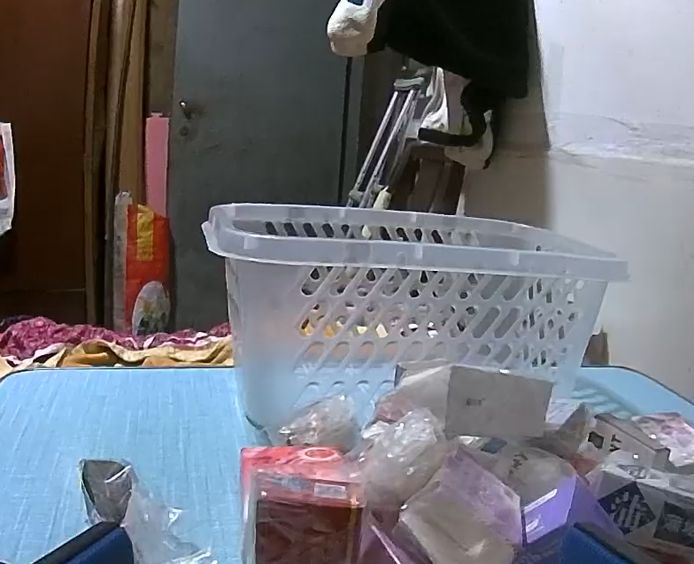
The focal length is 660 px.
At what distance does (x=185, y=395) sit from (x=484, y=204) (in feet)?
4.53

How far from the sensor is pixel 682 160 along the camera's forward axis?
104.4cm

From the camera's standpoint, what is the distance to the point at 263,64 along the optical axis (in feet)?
9.10

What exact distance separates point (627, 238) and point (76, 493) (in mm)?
1122

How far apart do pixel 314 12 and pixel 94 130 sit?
1.09m

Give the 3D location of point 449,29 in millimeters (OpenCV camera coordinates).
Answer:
(224, -569, 1392)

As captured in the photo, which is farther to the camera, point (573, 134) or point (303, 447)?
point (573, 134)

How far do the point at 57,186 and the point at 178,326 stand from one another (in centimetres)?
86.0

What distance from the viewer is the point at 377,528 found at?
0.801 ft

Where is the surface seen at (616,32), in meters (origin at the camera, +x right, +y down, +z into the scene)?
(0.539, -0.523, 1.199)

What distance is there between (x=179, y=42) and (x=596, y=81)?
1919 mm

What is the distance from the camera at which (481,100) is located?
151.0 centimetres

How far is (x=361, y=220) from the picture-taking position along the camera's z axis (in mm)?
571

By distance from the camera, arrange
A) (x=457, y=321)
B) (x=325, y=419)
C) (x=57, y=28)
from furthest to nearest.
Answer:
1. (x=57, y=28)
2. (x=457, y=321)
3. (x=325, y=419)

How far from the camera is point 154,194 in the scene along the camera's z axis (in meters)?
2.79

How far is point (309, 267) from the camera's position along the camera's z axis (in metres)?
0.39

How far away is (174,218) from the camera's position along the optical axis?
2.79 meters

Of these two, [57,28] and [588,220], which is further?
[57,28]

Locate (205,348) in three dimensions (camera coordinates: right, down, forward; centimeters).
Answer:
(-28.8, 13.2, 132.5)

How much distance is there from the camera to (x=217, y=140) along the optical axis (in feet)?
9.13

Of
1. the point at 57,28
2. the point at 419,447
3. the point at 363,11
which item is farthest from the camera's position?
the point at 57,28

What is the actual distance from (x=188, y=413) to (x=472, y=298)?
0.680 feet

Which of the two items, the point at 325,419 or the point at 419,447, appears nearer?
the point at 419,447
